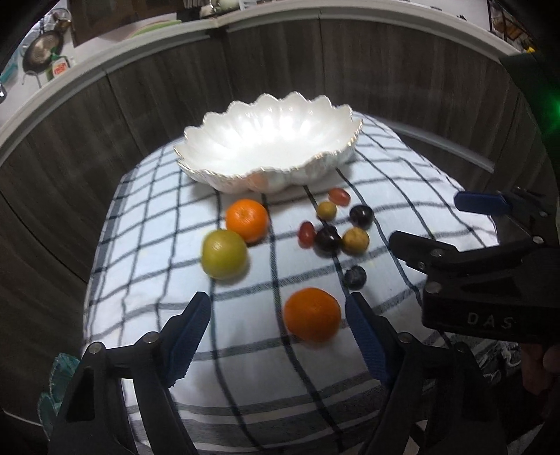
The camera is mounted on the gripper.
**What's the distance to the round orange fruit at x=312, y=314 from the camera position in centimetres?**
14.3 cm.

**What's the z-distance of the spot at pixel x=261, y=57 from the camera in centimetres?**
53.4 cm.

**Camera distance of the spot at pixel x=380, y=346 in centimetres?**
6.7 cm.

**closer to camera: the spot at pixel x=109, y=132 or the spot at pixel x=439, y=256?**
The spot at pixel x=439, y=256.

